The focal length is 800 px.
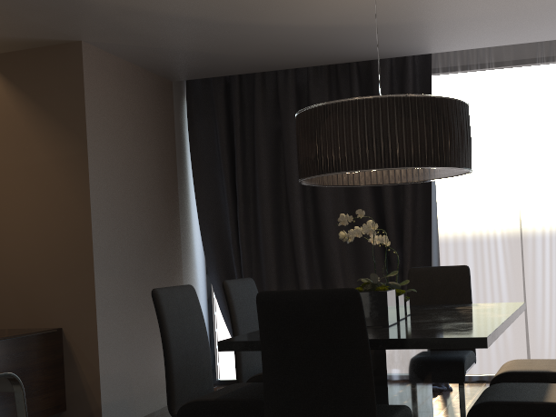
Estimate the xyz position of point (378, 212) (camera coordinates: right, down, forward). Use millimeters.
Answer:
(798, 29, 6309)

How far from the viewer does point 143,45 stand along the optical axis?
539 centimetres

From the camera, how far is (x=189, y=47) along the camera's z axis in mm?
5478

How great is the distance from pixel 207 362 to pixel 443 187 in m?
3.10

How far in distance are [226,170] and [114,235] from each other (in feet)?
4.65

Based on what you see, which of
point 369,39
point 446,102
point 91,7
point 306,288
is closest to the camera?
point 446,102

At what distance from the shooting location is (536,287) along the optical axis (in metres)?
6.04

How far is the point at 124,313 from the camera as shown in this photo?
5462 millimetres

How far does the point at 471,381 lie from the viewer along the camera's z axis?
6.11 metres

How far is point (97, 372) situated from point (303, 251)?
192cm

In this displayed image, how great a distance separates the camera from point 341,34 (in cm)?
527

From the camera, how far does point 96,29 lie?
4.99 m

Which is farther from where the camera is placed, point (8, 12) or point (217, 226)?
point (217, 226)

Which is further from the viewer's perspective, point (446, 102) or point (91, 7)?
point (91, 7)

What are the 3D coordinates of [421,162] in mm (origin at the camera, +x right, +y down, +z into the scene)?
(595, -192, 3302)

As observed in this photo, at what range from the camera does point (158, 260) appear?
6.01 meters

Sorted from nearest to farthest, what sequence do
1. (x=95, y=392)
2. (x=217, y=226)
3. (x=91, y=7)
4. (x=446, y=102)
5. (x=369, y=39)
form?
(x=446, y=102), (x=91, y=7), (x=95, y=392), (x=369, y=39), (x=217, y=226)

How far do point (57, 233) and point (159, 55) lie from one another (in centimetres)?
142

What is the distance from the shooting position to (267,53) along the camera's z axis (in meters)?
5.70

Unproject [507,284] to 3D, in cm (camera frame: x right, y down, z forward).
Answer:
(179, 59, 611)

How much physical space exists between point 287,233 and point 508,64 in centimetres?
218

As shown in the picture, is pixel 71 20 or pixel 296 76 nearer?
pixel 71 20

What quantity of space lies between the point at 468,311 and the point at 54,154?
2881 millimetres
